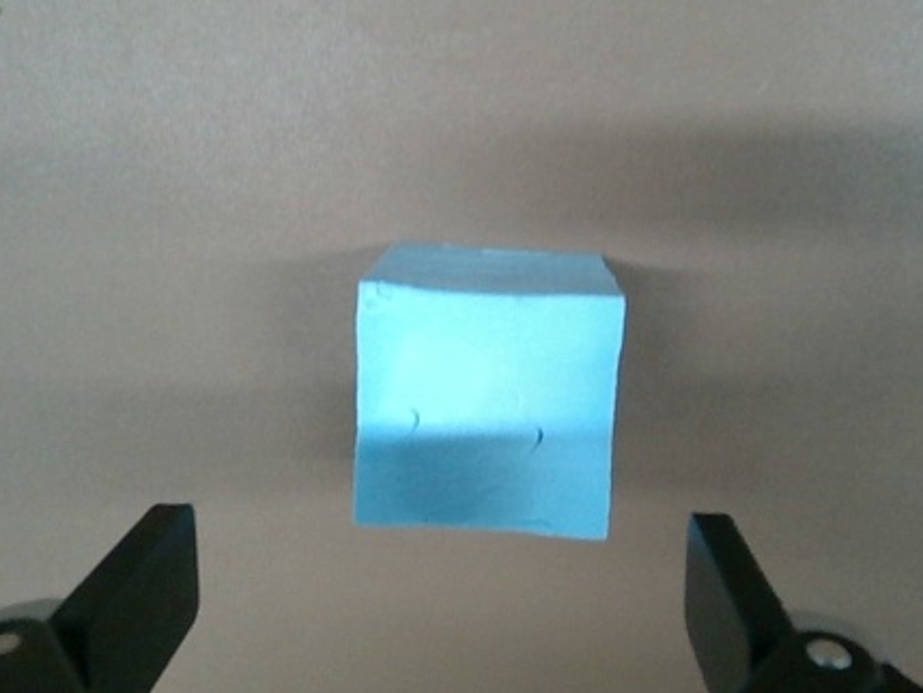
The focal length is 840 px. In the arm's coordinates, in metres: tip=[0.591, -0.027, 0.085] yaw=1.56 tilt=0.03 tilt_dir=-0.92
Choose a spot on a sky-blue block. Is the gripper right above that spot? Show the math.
Sky-blue block: pixel (491, 349)
Spot straight below the gripper: (452, 507)
Gap right in the picture ~ 0.011 m
Gap up in the picture ~ 0.036 m
Picture right, in the arm's axes = (cos(yaw), sin(yaw)) = (cos(1.56), sin(1.56)) = (0.011, 1.000)
Picture up, in the arm's axes = (-sin(yaw), cos(yaw)) = (-1.000, 0.011)
Move = gap right * picture right + gap up * picture up = 0.011 * (0.011, 1.000) + 0.036 * (-1.000, 0.011) = (-0.036, 0.011) m
Goal = tip + move = (0.591, -0.027) + (-0.036, 0.011) = (0.555, -0.016) m
Length of the move = sqrt((-0.036)**2 + 0.011**2) = 0.038 m
Lined up (within 0.02 m)? 0.038 >= 0.02, so no
